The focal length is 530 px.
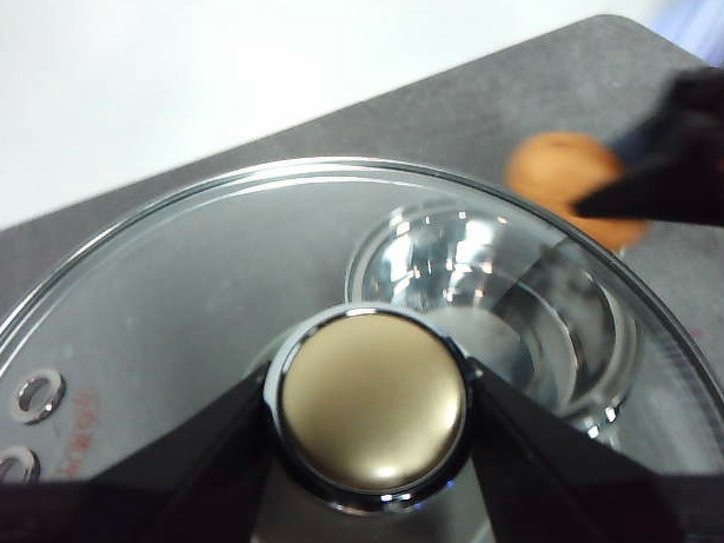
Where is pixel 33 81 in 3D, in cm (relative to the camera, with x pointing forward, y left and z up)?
(54.1, 32.9, 19.0)

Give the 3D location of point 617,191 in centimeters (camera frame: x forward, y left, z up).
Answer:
(27.7, -13.3, 4.2)

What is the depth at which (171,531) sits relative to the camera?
3.11 inches

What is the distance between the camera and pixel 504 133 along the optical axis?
2.483ft

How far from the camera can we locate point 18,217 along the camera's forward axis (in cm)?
63.4

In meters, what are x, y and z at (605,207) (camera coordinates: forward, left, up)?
(0.281, -0.128, 0.034)

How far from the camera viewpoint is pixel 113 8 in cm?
53.4

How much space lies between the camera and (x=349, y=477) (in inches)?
3.79

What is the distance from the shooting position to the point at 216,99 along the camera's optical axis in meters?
0.67

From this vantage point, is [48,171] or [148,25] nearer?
[148,25]

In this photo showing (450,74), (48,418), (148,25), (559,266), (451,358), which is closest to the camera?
(451,358)

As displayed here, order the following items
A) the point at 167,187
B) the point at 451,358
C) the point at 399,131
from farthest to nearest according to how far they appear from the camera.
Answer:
the point at 399,131, the point at 167,187, the point at 451,358

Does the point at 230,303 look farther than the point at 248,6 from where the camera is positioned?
No

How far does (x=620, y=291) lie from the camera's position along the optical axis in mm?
184

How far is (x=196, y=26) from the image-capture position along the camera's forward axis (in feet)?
1.94

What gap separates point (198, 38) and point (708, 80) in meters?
0.52

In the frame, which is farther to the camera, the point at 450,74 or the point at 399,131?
the point at 450,74

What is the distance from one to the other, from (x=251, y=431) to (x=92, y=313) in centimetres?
10.8

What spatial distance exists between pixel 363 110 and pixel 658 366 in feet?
2.22

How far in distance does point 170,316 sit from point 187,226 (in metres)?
0.04

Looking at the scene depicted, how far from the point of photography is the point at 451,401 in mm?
106

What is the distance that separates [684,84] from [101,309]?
0.954 feet

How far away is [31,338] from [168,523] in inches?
5.11
